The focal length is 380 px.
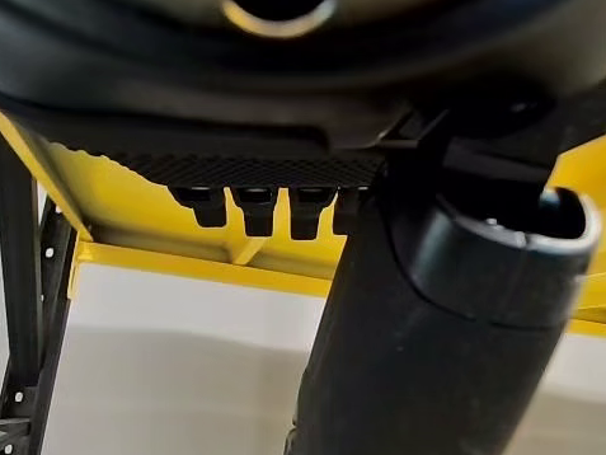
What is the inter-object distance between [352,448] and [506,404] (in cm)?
3.7

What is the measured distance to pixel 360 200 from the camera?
0.09 meters

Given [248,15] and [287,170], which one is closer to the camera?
[248,15]

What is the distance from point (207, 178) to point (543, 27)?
0.223 feet

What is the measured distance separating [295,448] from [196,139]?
88 millimetres

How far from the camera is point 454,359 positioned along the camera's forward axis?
73mm

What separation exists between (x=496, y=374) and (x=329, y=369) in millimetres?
37

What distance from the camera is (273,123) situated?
0.06 metres

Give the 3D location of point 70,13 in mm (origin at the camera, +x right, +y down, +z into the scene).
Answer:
(-29, -27, 49)

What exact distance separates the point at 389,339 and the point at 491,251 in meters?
0.03

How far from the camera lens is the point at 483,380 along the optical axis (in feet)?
0.23

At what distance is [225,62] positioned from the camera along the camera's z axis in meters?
0.06

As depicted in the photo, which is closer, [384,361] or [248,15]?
[248,15]

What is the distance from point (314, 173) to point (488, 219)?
0.117 ft

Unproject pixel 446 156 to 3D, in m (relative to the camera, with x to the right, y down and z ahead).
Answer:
(0.023, -0.011, 0.063)

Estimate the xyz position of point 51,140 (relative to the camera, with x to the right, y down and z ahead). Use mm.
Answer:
(-42, -14, 65)

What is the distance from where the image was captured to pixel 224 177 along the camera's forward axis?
0.298 ft

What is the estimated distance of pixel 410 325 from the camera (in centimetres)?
7.6

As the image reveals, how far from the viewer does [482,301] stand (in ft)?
0.22

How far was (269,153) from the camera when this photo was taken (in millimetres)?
69
